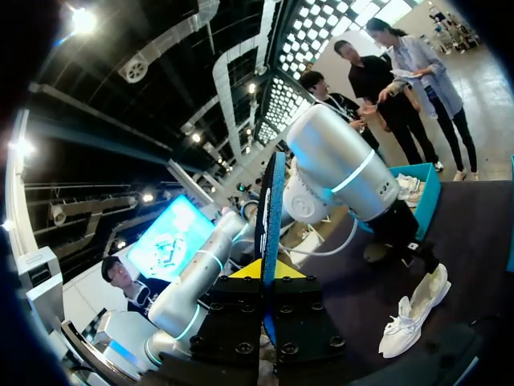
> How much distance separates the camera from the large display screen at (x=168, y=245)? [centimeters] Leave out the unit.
156.3
